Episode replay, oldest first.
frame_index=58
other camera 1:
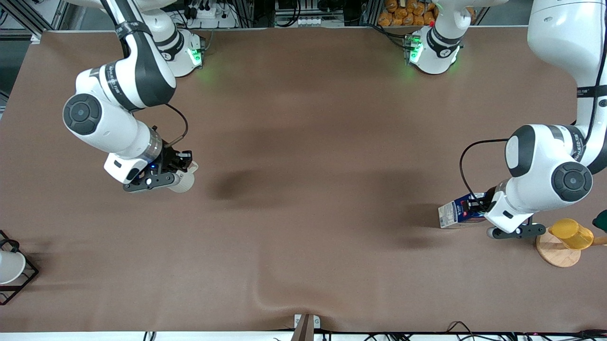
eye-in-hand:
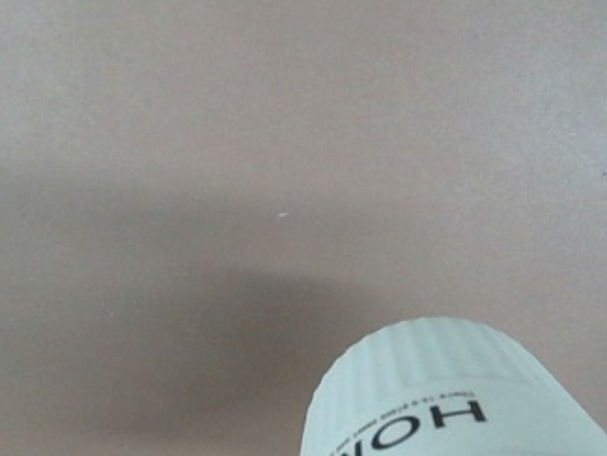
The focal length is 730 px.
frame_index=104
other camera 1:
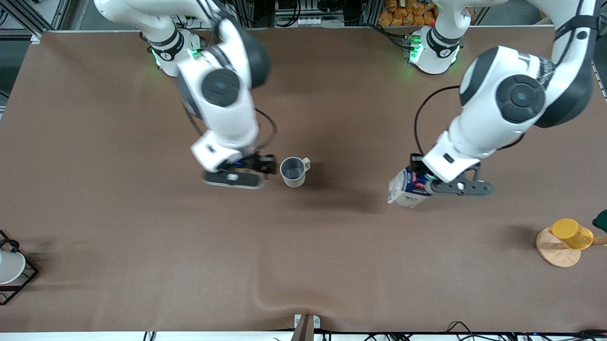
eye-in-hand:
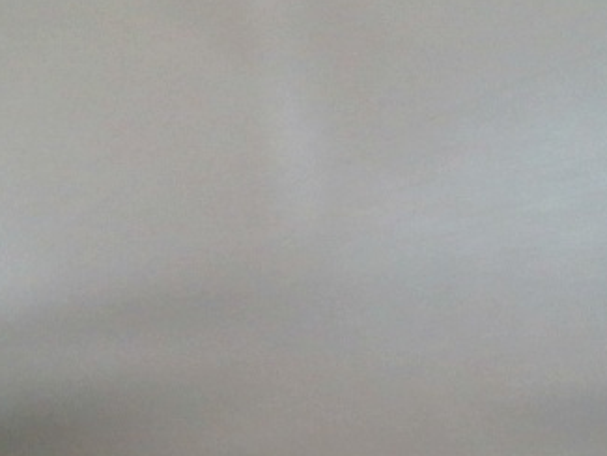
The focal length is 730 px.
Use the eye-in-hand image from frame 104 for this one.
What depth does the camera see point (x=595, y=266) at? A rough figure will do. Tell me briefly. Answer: Roughly 437 millimeters.
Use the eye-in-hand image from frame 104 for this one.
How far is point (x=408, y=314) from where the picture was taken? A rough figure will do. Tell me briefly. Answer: Maybe 434 millimeters.
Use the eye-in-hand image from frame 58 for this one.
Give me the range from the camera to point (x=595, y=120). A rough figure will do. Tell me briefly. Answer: Looks like 356 millimeters.
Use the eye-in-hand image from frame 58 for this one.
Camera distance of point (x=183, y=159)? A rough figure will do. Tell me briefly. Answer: About 388 millimeters.
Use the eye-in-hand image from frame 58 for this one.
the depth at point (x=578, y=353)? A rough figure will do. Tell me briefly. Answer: It's roughly 368 millimeters from the lens.
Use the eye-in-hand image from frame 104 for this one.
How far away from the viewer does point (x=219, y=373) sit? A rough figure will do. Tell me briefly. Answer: About 431 millimeters from the camera.
